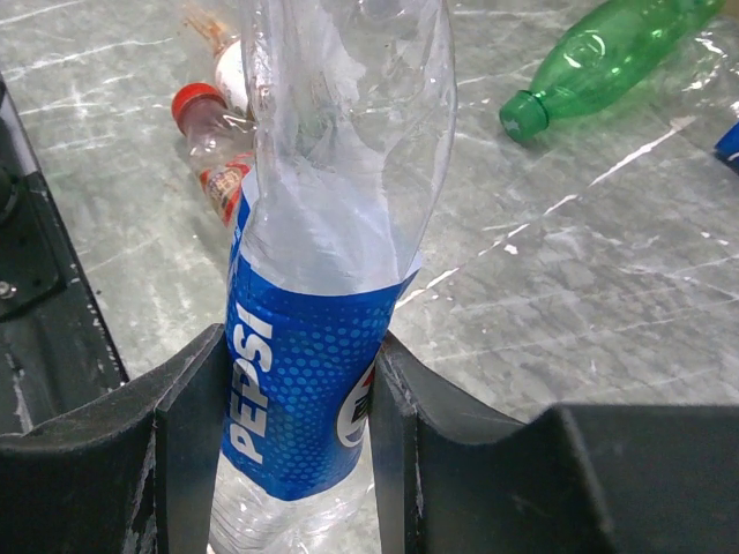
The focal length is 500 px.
> To approach the red-white labelled bottle at <217, 132> from its side facing away from the gripper, should you come in from the left or right, in the camera's view?
left
> If the image were flipped horizontally, which would be further left, the translucent green plastic bottle at <621, 39> or the red-white labelled bottle at <217, 132>?
the translucent green plastic bottle
> With the camera's leftward direction counted as positive, is the sideways correction the gripper needs to line up with the translucent green plastic bottle at <621, 39> positive or negative?
negative
